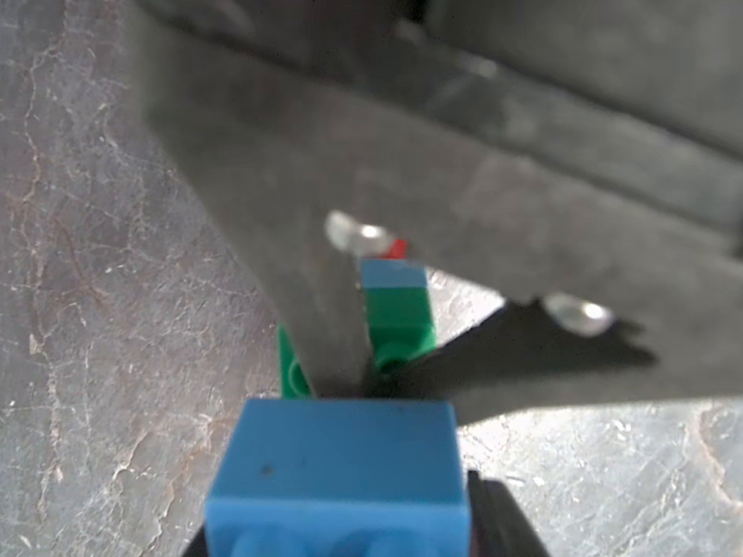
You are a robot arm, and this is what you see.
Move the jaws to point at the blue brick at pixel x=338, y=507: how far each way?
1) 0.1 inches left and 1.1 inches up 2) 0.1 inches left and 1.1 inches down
1)

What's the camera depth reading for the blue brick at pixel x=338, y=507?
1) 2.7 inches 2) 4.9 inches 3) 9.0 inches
1)

